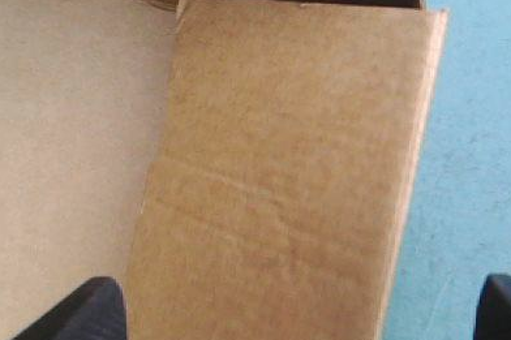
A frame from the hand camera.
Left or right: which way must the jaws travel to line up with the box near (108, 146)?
left
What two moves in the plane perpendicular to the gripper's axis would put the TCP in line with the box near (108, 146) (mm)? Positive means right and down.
[-80, 24]
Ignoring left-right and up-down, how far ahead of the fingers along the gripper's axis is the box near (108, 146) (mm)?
162
